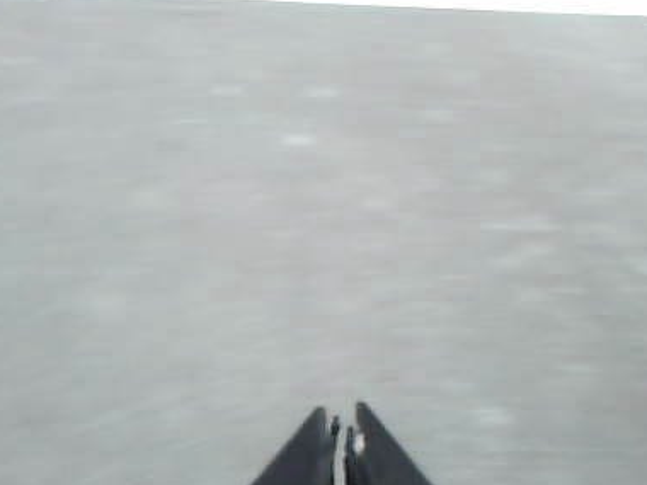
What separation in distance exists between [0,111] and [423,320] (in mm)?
307

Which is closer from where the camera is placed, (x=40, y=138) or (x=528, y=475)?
(x=528, y=475)

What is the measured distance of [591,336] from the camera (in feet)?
1.12

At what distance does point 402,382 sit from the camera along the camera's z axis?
0.31m

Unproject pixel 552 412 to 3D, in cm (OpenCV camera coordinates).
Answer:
(9.0, 6.7, 30.2)

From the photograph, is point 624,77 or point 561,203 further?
point 624,77

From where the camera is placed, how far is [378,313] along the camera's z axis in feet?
1.14

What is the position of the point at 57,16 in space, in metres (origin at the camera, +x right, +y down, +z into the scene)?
(-0.218, -0.185, 0.641)

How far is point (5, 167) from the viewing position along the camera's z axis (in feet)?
1.42

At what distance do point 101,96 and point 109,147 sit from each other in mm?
75

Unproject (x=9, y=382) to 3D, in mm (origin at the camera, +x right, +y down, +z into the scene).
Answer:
(-120, 54, 301)

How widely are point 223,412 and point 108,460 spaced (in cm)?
4.4

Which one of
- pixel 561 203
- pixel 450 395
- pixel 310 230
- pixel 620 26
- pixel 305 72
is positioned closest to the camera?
pixel 450 395

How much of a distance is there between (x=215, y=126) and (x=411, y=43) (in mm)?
224

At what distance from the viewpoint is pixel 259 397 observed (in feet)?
0.98

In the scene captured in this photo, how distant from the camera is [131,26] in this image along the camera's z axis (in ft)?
2.07

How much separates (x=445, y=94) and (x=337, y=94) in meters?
0.08

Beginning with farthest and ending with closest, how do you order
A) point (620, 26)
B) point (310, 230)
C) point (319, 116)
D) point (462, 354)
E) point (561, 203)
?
point (620, 26)
point (319, 116)
point (561, 203)
point (310, 230)
point (462, 354)

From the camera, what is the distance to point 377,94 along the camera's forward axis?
0.55 meters

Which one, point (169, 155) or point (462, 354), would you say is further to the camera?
point (169, 155)

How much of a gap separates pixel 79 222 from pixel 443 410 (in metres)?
0.21

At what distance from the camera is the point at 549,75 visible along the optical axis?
0.60 m

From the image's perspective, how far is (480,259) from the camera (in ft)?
1.27
